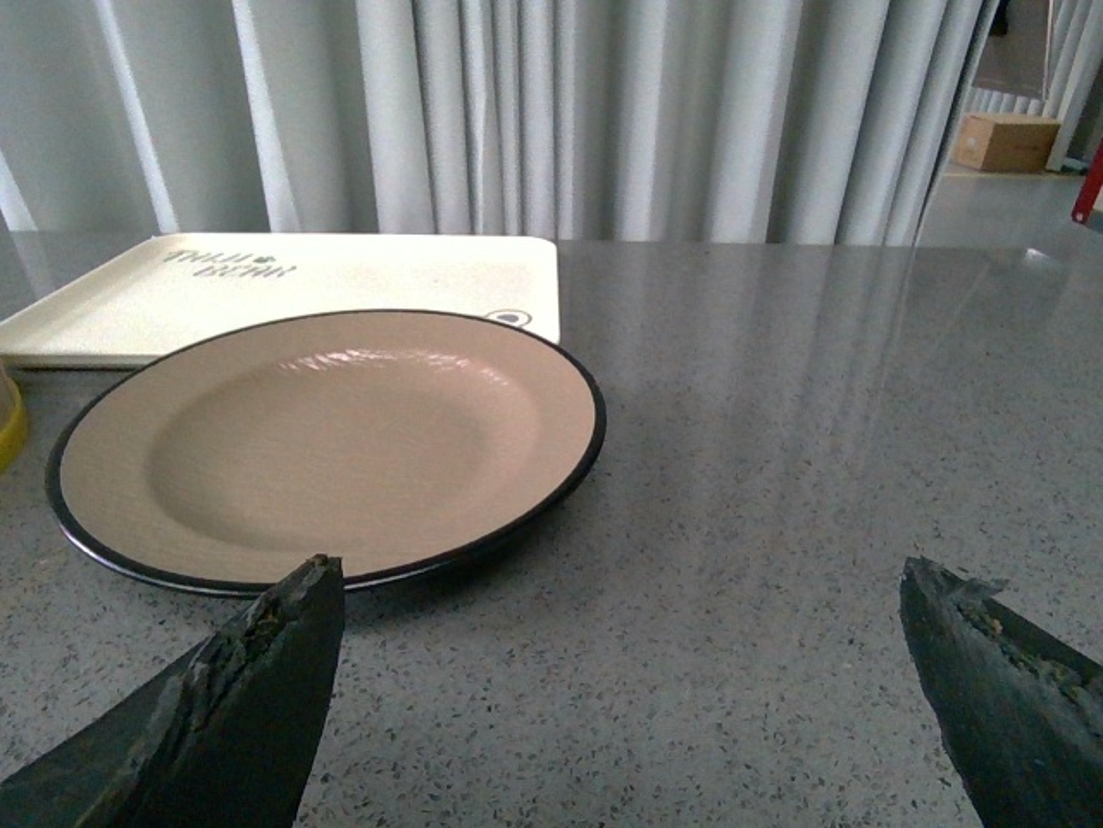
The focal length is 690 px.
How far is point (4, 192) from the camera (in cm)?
69.7
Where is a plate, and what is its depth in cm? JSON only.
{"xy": [385, 440], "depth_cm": 33.8}
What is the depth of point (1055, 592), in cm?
27.7
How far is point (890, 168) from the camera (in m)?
0.676
